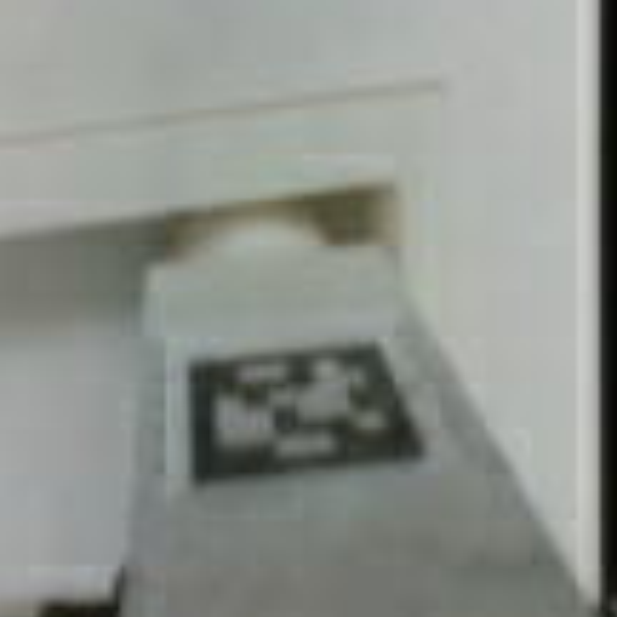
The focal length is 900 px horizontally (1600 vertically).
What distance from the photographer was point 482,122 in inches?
4.62

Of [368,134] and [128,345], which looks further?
[128,345]

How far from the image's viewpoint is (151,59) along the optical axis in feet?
0.367

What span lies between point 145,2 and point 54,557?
0.060 meters

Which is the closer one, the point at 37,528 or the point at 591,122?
the point at 591,122

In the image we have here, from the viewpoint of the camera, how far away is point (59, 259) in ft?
0.459

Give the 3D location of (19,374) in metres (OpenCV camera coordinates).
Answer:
(-0.046, 0.006, 0.142)

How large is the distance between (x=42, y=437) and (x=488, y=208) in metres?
0.073

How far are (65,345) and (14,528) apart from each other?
1.9 cm

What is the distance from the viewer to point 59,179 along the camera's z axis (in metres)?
0.113

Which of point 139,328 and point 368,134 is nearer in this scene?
point 368,134

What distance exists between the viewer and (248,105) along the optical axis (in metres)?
0.114

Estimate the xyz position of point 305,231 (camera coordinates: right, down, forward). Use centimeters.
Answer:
(0.0, -0.6, 12.0)

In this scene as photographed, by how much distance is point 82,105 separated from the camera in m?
0.112

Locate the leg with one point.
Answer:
[311, 465]

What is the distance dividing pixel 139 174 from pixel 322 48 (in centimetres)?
2.5

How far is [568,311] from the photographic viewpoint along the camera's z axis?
0.399 ft

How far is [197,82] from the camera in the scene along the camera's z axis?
0.113 m
